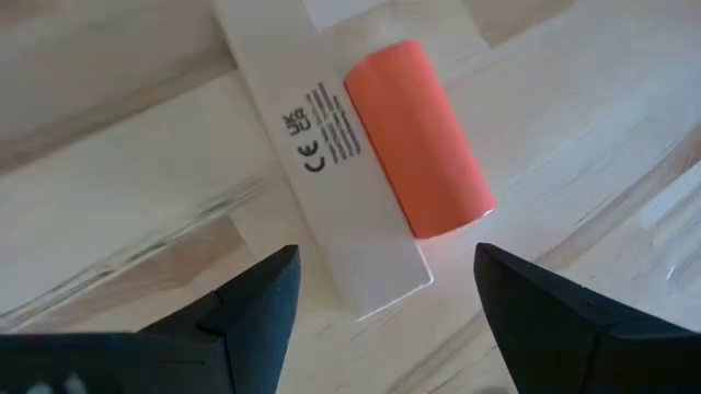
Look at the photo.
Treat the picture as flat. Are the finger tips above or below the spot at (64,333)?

Above

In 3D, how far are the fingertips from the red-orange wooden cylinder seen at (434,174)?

Around 3.1cm

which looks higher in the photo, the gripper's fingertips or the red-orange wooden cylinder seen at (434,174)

The red-orange wooden cylinder seen at (434,174)

